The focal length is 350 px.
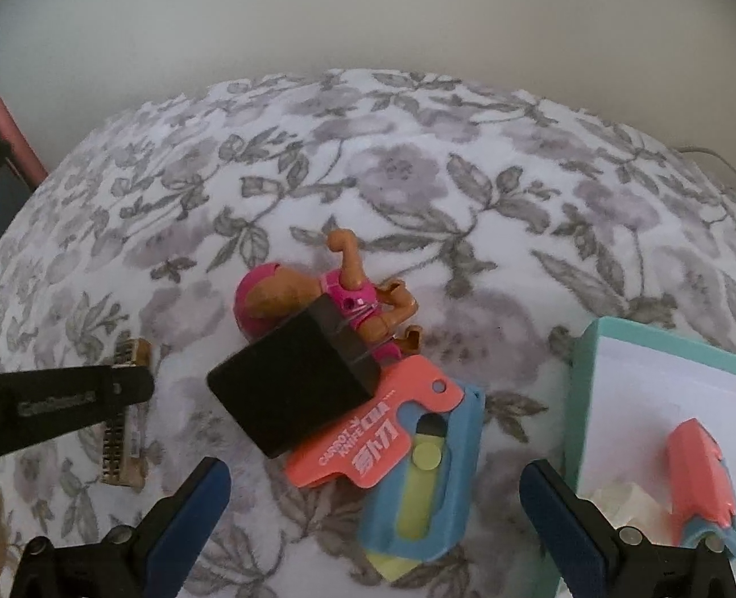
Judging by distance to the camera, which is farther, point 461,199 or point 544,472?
point 461,199

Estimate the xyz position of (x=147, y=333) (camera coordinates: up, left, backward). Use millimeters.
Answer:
(-16, 131, -179)

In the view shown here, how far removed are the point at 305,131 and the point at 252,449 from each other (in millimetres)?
248

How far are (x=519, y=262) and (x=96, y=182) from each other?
463mm

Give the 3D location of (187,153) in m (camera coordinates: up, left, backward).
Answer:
(0.152, 0.176, -0.295)

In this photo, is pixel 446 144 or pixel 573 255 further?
pixel 446 144

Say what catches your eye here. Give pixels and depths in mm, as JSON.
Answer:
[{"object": "black box", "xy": [292, 378], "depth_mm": 110}, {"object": "teal tray", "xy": [587, 355], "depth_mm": 117}, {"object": "carrot knife toy", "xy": [395, 441], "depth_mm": 114}]

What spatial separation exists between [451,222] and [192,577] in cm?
22.4

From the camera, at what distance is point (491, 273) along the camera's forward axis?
167mm

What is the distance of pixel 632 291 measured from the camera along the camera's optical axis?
15.4cm

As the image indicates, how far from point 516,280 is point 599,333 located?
0.052 meters

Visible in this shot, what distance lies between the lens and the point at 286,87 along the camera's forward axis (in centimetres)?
34.1

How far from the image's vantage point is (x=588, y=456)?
0.113 meters

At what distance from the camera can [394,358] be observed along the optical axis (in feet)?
0.453

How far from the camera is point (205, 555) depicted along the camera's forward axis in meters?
0.111

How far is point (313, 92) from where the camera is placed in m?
0.319

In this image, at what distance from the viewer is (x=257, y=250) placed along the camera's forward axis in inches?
7.81

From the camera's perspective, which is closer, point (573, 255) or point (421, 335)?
point (421, 335)
